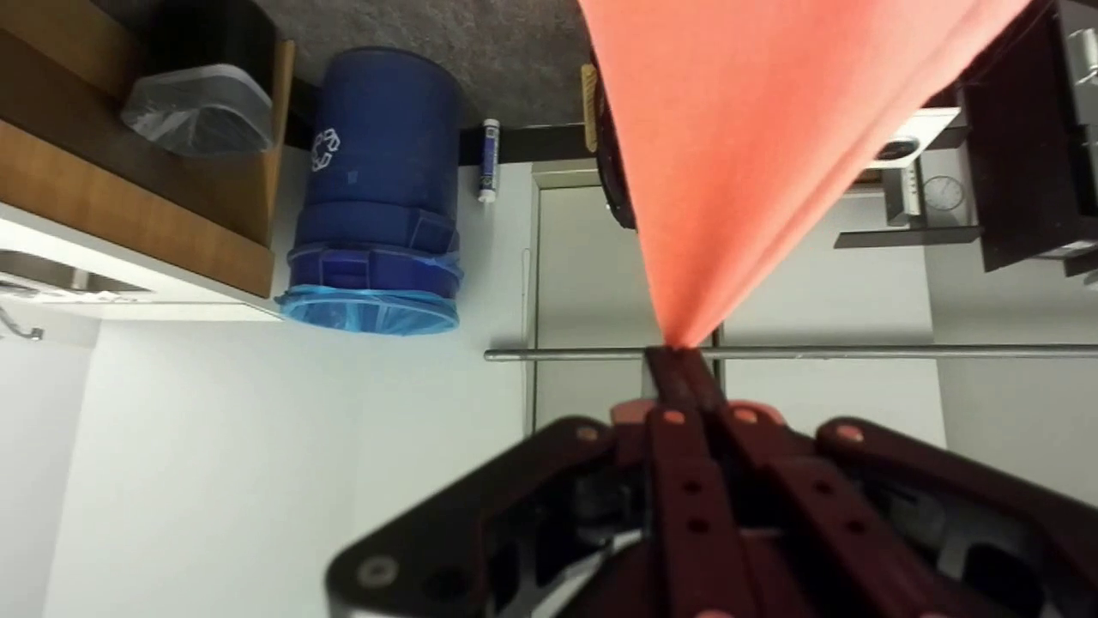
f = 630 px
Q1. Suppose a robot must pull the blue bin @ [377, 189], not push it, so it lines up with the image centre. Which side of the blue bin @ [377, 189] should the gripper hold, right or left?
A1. right

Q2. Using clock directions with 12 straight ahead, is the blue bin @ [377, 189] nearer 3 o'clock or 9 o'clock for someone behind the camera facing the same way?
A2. 9 o'clock

